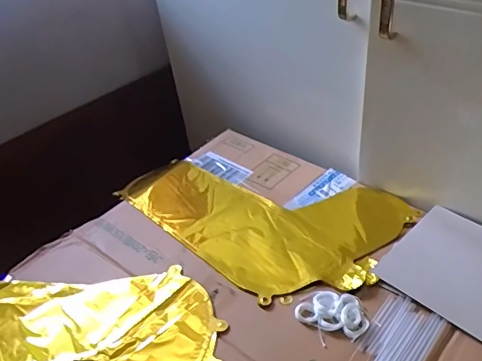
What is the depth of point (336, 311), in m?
0.522
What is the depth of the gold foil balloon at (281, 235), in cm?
66.4
